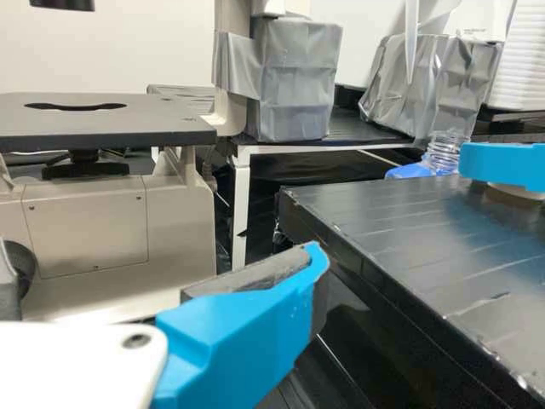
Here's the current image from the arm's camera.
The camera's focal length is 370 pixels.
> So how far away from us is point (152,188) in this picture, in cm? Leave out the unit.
32.1
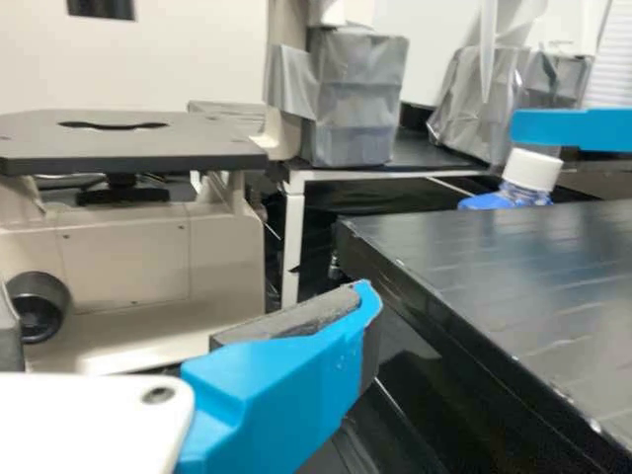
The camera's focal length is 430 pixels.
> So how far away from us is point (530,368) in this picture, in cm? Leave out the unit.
14.5
